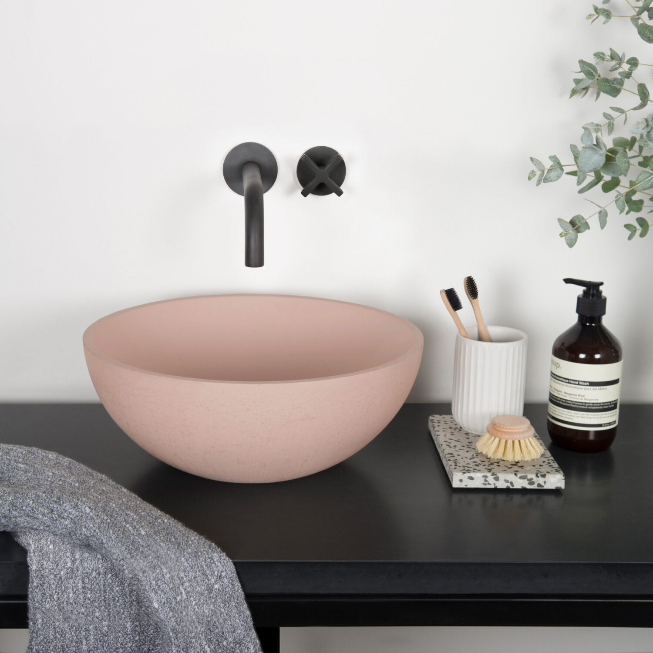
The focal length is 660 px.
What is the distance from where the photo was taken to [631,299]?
1065mm

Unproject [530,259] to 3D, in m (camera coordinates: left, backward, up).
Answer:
(-0.32, -1.05, 0.11)

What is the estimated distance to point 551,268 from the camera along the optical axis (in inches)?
41.4

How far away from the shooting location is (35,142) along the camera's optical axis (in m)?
0.99

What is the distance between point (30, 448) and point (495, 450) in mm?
563

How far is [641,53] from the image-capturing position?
3.22 ft

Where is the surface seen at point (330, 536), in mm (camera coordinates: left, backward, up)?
(-4, -680, -217)

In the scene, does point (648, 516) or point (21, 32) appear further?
point (21, 32)

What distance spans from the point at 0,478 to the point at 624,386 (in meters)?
0.92

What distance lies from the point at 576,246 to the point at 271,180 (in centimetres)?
49

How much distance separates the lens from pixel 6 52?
965 mm

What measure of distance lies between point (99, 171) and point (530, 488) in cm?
76

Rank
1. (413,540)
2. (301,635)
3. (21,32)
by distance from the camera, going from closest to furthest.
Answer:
1. (413,540)
2. (21,32)
3. (301,635)

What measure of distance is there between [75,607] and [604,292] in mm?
877

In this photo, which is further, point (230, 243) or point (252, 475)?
point (230, 243)

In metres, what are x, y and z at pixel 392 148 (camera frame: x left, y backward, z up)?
(-0.10, -1.00, 0.27)

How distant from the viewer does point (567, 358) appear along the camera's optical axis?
843mm

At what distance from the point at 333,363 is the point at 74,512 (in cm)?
46

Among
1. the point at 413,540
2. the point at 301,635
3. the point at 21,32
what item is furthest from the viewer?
the point at 301,635

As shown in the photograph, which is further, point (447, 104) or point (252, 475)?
point (447, 104)

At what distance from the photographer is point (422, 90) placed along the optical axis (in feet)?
3.24

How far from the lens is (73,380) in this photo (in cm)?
108

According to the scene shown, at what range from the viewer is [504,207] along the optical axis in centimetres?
103
